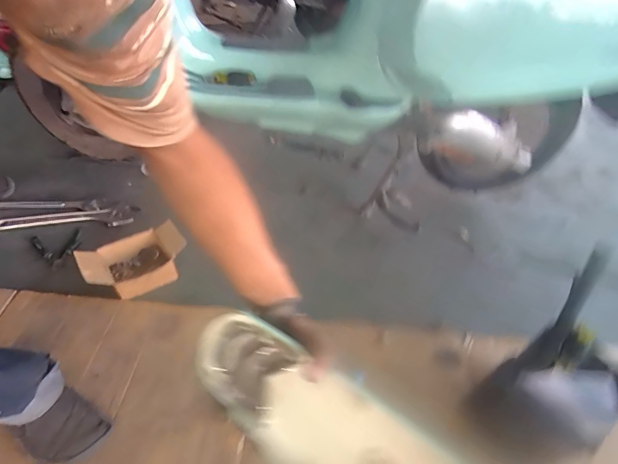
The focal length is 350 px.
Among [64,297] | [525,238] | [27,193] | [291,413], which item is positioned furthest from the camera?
[525,238]

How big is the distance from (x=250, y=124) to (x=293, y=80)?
16.9cm

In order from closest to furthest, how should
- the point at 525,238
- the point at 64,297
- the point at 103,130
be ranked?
the point at 103,130 → the point at 64,297 → the point at 525,238

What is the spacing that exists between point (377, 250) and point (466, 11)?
2.275 feet

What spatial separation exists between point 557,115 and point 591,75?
141mm

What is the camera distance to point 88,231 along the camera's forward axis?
3.215ft

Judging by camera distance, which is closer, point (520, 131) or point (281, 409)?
point (281, 409)

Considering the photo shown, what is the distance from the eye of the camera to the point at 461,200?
114.2 centimetres

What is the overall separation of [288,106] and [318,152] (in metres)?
0.151

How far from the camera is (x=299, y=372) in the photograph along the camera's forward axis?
1.258 ft

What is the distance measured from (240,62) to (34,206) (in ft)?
2.414

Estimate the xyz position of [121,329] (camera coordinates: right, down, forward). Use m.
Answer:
(-0.420, 0.219, 0.778)

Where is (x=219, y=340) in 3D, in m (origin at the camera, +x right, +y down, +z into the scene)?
(-0.108, 0.130, 0.417)

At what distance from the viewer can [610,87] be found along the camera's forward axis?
0.854 meters

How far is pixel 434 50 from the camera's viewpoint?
105.0 cm

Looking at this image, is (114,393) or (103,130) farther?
(114,393)

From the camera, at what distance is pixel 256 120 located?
3.067 ft

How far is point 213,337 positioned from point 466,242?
36.14 inches

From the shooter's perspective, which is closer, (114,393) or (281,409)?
(281,409)

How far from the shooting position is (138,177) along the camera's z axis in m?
1.170

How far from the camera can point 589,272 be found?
1.791ft

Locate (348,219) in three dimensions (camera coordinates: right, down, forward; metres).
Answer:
(0.131, -0.041, 1.161)

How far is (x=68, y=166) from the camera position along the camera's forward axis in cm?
117.9
